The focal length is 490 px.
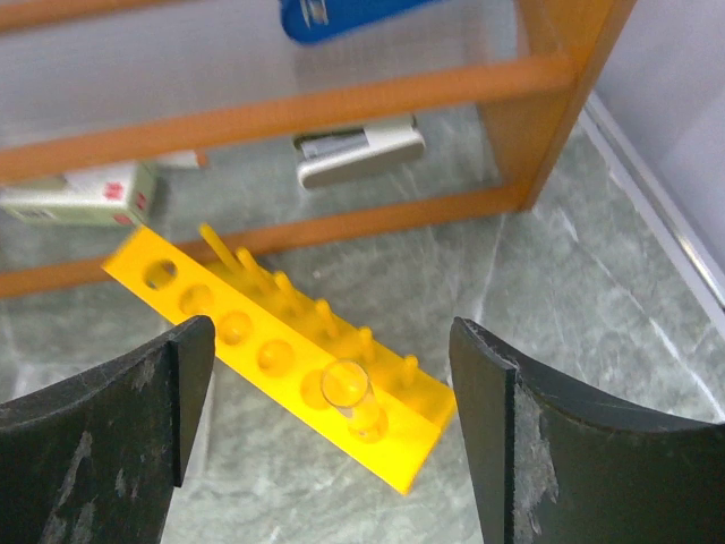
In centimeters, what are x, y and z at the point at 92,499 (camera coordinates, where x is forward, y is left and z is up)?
(8.0, 4.5, -3.8)

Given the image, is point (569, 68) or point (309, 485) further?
point (309, 485)

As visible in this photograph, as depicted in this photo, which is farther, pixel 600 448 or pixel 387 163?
pixel 387 163

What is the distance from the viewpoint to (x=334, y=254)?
405mm

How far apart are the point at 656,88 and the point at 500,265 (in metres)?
0.207

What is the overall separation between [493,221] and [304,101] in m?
0.206

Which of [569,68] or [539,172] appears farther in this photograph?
[539,172]

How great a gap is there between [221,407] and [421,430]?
0.558 ft

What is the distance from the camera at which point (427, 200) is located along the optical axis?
39.5 cm

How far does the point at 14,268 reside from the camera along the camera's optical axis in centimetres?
41.7

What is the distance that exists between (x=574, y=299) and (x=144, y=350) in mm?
340

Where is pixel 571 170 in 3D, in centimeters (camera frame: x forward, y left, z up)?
(42.3, -17.8, 8.7)

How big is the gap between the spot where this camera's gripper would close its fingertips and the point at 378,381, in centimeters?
19.3

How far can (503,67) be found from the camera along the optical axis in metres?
0.269

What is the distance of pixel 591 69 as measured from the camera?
9.99 inches

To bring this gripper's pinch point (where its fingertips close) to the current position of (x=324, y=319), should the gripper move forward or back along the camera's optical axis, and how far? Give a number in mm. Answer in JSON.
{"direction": "forward", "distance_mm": 175}

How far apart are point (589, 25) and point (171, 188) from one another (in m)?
0.348

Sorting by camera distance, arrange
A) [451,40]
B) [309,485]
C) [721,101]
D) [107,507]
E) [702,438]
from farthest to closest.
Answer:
[721,101] > [309,485] > [451,40] > [107,507] > [702,438]

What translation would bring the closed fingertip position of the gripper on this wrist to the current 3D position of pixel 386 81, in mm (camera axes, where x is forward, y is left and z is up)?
(126, -23, 125)

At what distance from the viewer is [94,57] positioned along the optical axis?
30.2cm

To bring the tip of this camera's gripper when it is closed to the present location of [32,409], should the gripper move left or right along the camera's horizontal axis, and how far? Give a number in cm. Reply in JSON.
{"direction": "left", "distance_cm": 4.5}

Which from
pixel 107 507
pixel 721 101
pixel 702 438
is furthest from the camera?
pixel 721 101

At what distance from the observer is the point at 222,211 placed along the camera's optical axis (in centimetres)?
42.7

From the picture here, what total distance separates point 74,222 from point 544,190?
15.61 inches

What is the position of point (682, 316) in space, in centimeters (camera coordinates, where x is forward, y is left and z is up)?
(36.8, -23.7, -3.3)

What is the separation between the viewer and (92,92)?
29.0 centimetres

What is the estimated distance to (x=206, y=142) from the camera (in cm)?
26.4
